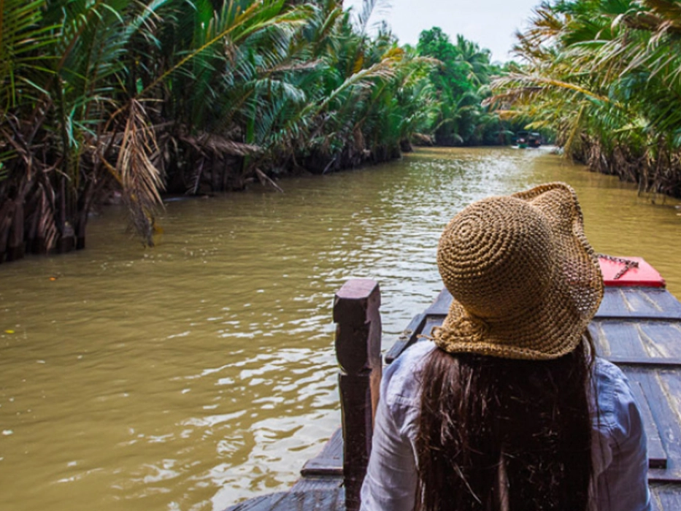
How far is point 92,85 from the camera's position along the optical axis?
25.3 feet

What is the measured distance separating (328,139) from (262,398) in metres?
15.7

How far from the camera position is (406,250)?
8.41m

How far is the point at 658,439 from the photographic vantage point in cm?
229

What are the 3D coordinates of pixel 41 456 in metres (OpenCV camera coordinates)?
(-1.32, 0.92, 3.43)

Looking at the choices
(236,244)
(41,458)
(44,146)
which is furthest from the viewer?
(236,244)

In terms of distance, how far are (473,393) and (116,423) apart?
293 cm

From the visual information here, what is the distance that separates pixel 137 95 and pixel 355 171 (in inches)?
582

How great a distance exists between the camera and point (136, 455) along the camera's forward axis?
3.39 meters

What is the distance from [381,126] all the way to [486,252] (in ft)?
77.6

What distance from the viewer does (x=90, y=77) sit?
7505 millimetres

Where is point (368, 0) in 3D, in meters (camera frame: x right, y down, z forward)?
(0.75, -6.39, 17.12)

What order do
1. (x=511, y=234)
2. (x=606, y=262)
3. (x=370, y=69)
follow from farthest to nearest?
(x=370, y=69) > (x=606, y=262) > (x=511, y=234)

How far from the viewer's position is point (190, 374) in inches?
172

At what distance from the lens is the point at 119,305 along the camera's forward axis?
19.4ft

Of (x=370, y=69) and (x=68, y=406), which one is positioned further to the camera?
(x=370, y=69)

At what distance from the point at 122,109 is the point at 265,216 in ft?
12.1

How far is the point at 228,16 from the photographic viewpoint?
9042mm

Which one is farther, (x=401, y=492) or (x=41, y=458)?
(x=41, y=458)

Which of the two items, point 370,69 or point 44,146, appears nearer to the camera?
point 44,146

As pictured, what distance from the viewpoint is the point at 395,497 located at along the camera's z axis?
1310 mm

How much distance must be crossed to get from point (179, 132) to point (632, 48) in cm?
792

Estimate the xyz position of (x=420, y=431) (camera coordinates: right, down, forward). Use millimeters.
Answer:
(149, 322, 1233)
